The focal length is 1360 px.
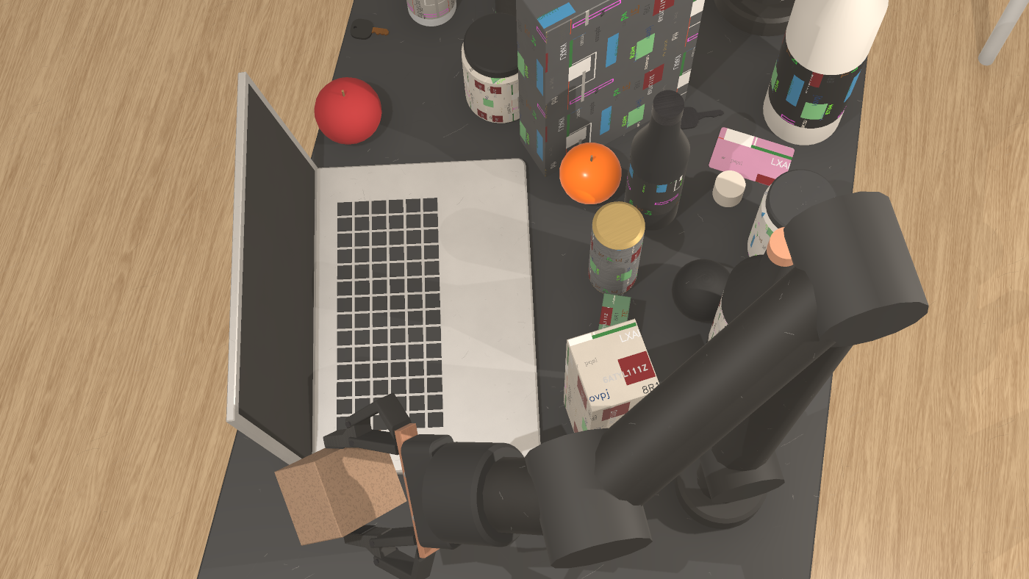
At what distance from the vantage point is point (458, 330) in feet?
4.772

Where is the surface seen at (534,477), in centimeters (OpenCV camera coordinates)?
(1.4, 12.7, 92.4)

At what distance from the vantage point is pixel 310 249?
4.822 feet

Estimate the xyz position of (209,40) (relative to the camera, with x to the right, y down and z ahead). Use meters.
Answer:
(-0.564, -0.461, 2.514)

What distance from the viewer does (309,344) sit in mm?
1429

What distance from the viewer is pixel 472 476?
948 mm

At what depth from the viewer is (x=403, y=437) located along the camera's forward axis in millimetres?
1006

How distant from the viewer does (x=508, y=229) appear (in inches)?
58.92

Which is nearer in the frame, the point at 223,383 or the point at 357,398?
the point at 357,398

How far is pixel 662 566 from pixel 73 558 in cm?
117.6

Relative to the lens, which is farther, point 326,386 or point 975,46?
point 975,46

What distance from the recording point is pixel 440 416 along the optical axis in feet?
4.656

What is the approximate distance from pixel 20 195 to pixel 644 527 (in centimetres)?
180.8

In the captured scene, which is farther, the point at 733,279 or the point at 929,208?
the point at 929,208

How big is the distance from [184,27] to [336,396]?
1318 millimetres

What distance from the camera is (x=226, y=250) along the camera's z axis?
235.8 cm

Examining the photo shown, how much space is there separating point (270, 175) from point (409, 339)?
229 millimetres
